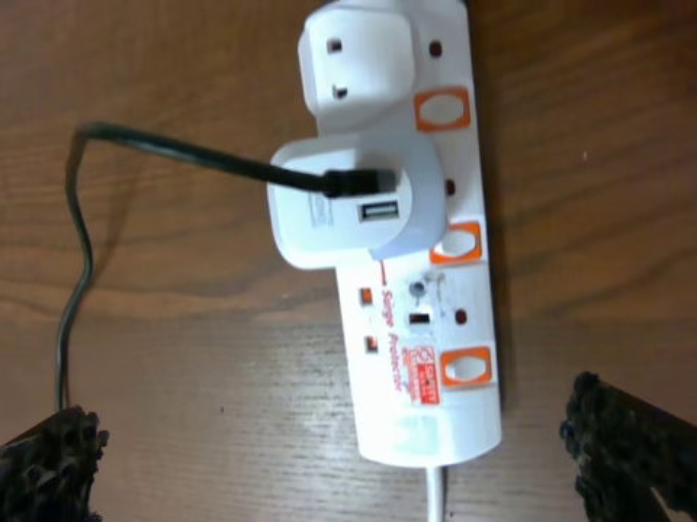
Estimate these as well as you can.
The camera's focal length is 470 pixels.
Q: how far to the white adapter @ [382, 48] from gripper tips in each direction
Report lengths in centimeters. Tell me briefly.
A: Travel 3 centimetres to the right, 7 centimetres up and 13 centimetres forward.
